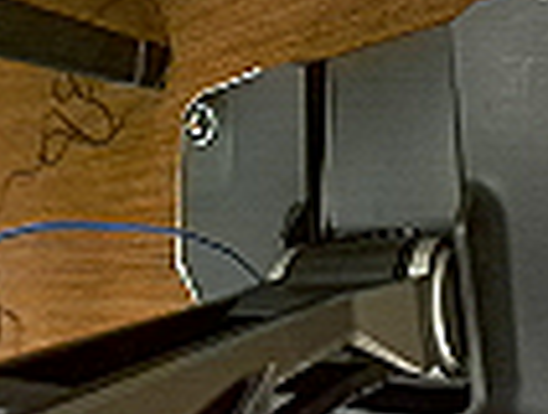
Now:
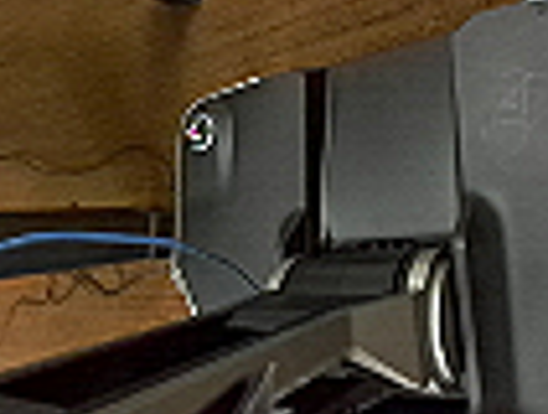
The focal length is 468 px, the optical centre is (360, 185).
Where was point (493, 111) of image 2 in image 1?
[493, 98]
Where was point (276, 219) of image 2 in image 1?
[277, 211]
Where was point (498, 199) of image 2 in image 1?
[499, 187]
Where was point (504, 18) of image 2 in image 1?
[504, 4]
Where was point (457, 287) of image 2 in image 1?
[459, 272]
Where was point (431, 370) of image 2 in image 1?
[434, 355]
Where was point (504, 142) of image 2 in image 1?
[504, 129]
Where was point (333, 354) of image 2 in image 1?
[334, 338]
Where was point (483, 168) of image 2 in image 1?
[483, 155]
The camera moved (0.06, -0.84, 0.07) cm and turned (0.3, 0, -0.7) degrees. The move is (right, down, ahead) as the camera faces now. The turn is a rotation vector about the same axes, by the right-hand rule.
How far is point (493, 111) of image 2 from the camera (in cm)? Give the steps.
Match in image 1: (493, 98)
Lens distortion: small
Corrected for the turn = (493, 98) rotated by (-0.3, 0, 0.7) degrees = (494, 102)
Disparity in y = 102 − 111 = -9 px, too small to triangulate
Depth ≈ 45.0 cm
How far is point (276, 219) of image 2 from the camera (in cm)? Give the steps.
Match in image 1: (277, 211)
Lens distortion: small
Corrected for the turn = (277, 211) rotated by (-0.3, 0, 0.7) degrees = (277, 212)
Disparity in y = 212 − 219 = -7 px, too small to triangulate
Depth ≈ 57.4 cm
